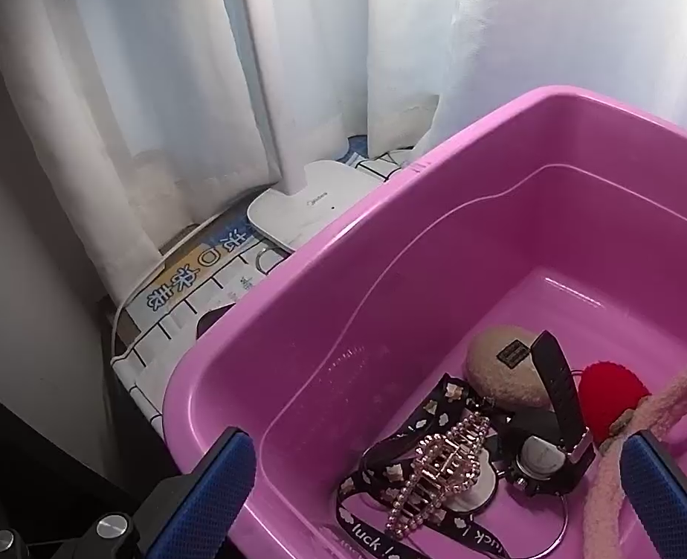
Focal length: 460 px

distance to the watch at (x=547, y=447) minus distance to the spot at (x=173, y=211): -281mm
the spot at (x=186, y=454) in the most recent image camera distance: 160mm
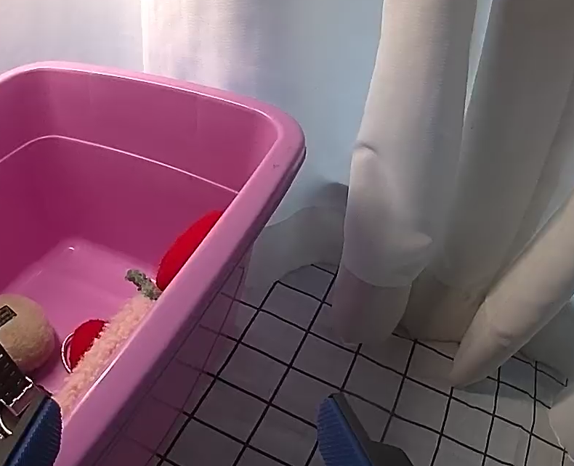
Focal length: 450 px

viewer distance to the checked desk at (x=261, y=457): 297mm
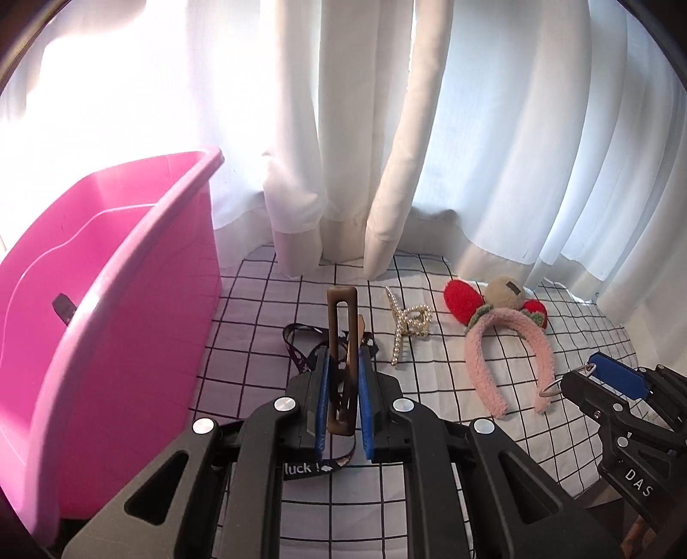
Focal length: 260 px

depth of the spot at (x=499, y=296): 345mm
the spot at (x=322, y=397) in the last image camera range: 85mm
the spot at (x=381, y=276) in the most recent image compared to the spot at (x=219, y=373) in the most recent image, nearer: the spot at (x=219, y=373) in the most recent image
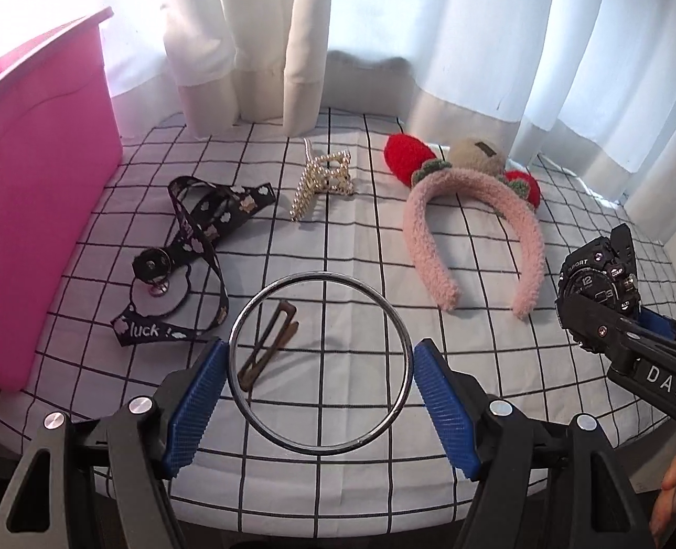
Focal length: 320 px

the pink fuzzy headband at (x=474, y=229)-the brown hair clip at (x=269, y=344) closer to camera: the brown hair clip
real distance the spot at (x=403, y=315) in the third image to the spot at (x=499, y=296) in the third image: 168mm
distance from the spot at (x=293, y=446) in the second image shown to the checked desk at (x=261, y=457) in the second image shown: 26mm
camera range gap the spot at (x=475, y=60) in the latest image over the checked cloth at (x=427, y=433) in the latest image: 59mm
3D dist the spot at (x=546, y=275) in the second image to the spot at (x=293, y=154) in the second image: 194mm
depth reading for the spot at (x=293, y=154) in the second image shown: 239mm
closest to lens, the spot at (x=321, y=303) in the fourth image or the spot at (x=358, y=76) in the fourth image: the spot at (x=321, y=303) in the fourth image
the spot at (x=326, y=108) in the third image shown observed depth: 246mm
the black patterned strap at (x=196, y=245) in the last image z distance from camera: 245mm
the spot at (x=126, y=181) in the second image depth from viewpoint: 345mm
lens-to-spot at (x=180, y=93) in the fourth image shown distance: 293mm
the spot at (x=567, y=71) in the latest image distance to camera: 250mm
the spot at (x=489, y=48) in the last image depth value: 240mm
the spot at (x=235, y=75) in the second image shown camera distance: 287mm
